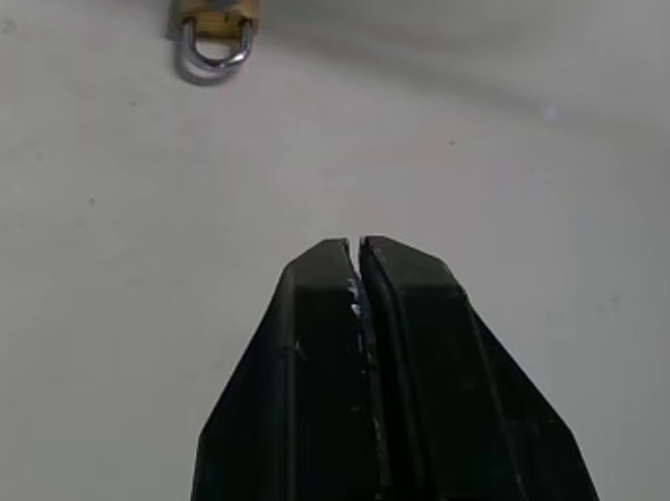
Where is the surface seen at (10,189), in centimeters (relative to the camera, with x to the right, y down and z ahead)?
(-7.6, -1.4, 17.7)

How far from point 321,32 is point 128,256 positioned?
8.9 centimetres

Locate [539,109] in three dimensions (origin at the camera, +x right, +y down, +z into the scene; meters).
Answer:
(0.057, -0.040, 0.221)

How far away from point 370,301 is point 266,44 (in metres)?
0.150

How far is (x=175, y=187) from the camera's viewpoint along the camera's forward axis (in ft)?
0.614

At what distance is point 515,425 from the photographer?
0.221ft

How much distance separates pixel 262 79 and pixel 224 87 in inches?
0.42

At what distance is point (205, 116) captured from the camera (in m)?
0.199

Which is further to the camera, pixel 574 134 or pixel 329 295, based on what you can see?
pixel 574 134

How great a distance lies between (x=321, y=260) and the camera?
8.6 cm

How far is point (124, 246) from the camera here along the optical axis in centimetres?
17.6

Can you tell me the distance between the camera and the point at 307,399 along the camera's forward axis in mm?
66

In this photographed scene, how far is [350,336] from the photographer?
7.3cm

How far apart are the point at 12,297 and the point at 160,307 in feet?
0.104

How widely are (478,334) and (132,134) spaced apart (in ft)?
0.458

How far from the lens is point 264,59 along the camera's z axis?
212 millimetres

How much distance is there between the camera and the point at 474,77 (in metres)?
0.223

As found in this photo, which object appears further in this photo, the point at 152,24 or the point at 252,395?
the point at 152,24

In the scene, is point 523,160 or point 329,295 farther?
point 523,160

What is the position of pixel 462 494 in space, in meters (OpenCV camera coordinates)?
(0.010, 0.019, 0.061)
